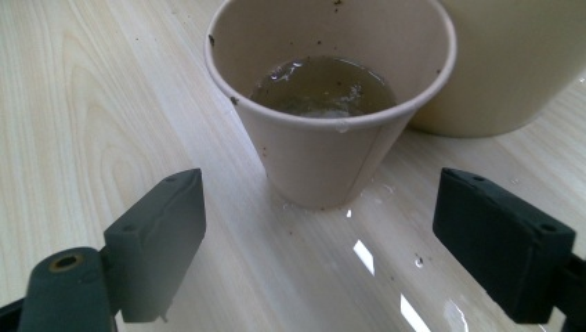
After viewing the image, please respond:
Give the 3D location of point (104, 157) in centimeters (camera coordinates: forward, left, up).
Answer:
(16.8, 10.6, 0.5)

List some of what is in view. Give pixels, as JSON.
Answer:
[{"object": "cup", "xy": [325, 104]}]

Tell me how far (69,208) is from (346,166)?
0.475 ft

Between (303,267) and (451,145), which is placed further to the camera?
(451,145)

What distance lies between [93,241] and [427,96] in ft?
0.514

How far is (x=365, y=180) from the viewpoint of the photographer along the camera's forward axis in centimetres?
12.8

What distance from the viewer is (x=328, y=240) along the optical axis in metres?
0.140

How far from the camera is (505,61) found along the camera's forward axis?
0.393 ft

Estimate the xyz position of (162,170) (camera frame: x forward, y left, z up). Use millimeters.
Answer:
(161, 70, -3)

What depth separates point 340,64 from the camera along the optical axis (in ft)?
0.439

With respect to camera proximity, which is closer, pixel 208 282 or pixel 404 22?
pixel 404 22

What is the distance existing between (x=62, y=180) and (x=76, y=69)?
89mm

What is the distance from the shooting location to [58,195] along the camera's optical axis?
157mm

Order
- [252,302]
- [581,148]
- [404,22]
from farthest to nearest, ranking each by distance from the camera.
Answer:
1. [581,148]
2. [252,302]
3. [404,22]

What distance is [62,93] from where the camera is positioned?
0.638 ft

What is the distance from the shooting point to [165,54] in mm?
209

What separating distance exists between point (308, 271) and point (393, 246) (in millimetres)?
40

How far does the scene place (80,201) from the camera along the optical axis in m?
0.155
